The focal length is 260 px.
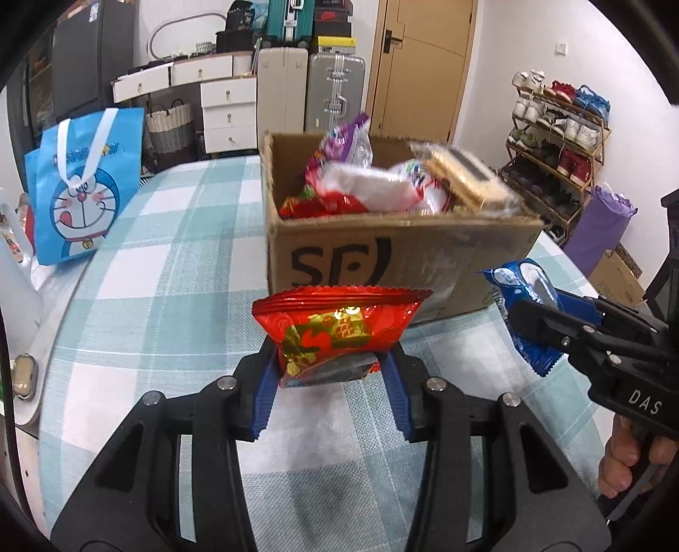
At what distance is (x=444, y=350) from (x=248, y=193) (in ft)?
1.22

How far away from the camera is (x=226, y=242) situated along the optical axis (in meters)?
0.31

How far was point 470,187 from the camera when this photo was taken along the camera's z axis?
0.18 m

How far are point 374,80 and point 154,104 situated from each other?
76.05 inches

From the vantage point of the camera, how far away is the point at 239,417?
6.5 centimetres

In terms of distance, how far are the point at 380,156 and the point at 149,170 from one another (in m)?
2.28

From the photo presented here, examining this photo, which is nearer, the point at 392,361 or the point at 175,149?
the point at 392,361

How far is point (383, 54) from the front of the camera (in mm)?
1760

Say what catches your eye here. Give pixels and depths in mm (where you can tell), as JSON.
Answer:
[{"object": "red snack packet", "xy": [335, 327], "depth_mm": 95}, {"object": "cardboard box", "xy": [403, 263], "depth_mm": 172}, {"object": "shoe rack", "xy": [556, 140]}, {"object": "Oreo packet", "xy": [520, 294], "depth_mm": 140}, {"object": "blue Doraemon bag", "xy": [85, 191]}]

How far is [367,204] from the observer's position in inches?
6.73

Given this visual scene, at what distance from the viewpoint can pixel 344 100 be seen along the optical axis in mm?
1574

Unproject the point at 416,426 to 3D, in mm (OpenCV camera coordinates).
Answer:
(25, 46, 63)

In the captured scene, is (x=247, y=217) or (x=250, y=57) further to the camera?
(x=250, y=57)

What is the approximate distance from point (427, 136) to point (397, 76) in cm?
75.2

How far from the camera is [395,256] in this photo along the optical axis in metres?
0.17

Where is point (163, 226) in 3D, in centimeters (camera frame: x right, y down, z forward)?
(-25.1, -6.0, 32.8)

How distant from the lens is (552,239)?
4.389 feet

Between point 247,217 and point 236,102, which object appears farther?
point 236,102
